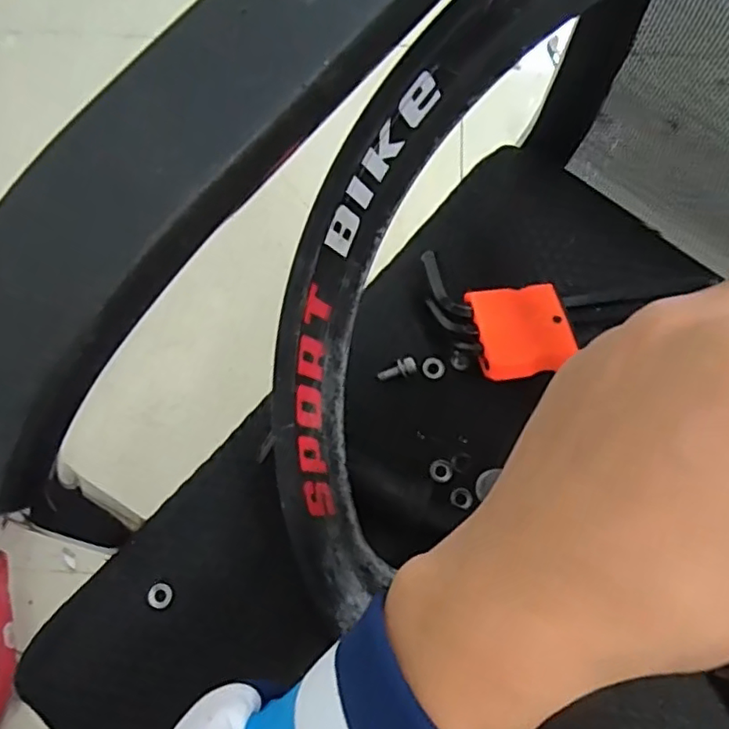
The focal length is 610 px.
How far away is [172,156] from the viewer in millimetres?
154

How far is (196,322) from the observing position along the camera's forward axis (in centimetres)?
90.2

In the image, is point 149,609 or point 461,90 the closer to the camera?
point 461,90

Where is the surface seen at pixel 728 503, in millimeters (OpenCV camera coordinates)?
(78, 30, 134)

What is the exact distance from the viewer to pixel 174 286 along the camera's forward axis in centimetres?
83.7

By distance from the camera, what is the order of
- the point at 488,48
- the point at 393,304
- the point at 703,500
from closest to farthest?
the point at 703,500 → the point at 488,48 → the point at 393,304

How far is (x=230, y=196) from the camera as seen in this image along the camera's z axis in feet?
0.526

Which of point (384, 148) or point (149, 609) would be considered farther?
point (149, 609)

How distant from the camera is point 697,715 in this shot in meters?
0.305

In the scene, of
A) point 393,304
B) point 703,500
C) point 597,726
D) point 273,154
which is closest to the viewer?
point 703,500

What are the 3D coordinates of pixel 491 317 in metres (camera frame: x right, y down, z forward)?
(0.068, -0.025, 0.336)

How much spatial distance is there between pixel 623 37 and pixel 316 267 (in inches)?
8.41

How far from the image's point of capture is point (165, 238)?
15.0 centimetres

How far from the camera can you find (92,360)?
156 mm

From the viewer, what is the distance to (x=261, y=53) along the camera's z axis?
0.535ft

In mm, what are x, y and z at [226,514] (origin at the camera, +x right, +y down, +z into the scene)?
(-74, 80, 324)

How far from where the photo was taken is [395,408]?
1.124 feet

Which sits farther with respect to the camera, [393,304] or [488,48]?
[393,304]

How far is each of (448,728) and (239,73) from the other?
6.65 inches

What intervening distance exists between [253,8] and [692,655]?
0.192 meters

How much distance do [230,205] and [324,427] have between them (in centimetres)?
13.7

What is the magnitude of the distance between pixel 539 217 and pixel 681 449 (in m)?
0.284
